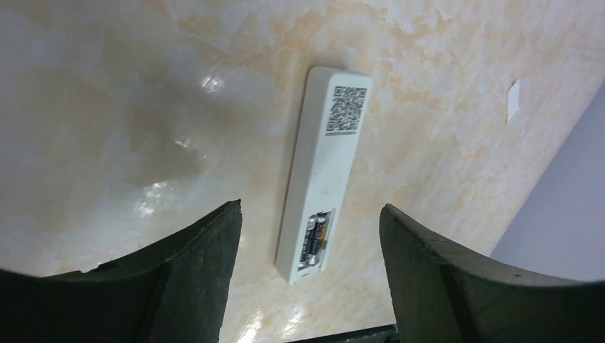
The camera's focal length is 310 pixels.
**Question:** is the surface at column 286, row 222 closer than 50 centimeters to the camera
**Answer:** yes

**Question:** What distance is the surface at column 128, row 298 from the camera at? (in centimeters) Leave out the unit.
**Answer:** 6

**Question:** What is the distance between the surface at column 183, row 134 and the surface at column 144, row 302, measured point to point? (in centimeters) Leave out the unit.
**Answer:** 10

